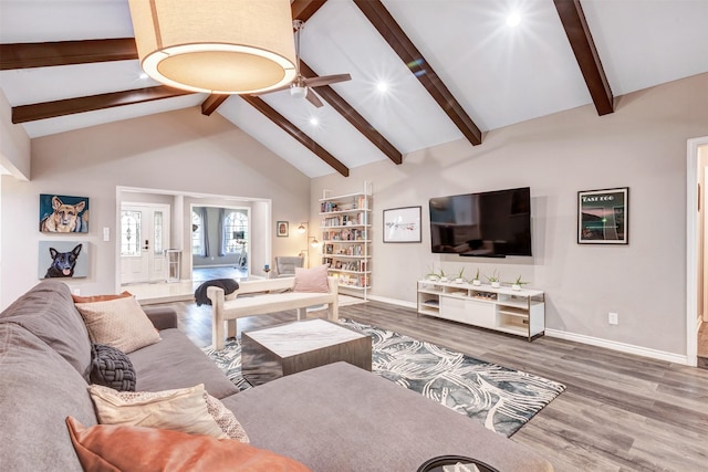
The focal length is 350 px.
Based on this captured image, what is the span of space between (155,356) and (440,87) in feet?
13.5

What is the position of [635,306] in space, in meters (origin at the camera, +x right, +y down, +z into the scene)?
(2.95, 0.74, 3.68)

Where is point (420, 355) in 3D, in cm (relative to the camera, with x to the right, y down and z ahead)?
(69, 123, 362)

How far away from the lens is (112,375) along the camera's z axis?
1.59 meters

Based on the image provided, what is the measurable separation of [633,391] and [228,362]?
3.52 m

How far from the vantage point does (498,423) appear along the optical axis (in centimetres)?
233

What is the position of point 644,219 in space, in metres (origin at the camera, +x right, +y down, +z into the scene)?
(2.99, -0.17, 3.63)

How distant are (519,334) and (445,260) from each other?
1631 mm

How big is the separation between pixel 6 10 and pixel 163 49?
9.55 feet

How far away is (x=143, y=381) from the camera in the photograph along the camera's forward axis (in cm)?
194

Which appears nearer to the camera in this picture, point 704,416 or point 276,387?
point 276,387

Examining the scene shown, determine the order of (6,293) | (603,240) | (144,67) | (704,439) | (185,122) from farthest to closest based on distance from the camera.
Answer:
(185,122) → (6,293) → (603,240) → (704,439) → (144,67)

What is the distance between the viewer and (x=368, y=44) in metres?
4.25

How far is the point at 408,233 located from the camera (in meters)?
6.11

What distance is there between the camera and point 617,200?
3.78 m

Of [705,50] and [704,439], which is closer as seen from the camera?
[704,439]

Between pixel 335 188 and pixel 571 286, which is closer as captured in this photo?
pixel 571 286

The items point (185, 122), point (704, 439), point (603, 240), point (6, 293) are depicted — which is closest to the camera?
point (704, 439)

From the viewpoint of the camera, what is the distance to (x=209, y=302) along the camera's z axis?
163 inches

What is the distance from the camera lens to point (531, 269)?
4.50 metres

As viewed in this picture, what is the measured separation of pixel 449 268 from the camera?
546 cm

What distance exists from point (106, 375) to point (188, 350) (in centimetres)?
86

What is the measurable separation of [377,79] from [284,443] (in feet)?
14.8
